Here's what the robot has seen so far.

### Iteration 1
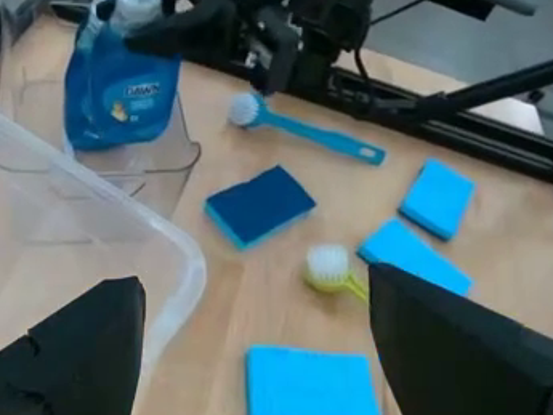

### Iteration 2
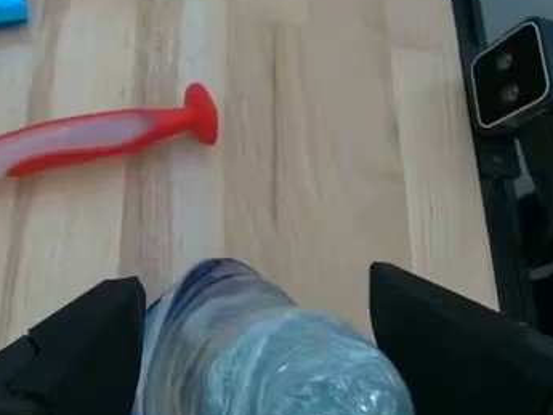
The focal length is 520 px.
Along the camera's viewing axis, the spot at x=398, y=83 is 0.289 m out.
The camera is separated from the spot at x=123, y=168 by 0.228 m.
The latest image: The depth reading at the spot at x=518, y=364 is 0.069 m.
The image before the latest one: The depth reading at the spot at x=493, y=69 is 2.657 m.
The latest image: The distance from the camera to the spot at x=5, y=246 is 0.203 m.
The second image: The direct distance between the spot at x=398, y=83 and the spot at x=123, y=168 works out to 0.155 m.
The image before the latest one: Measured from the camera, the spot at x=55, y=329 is 0.073 m away.
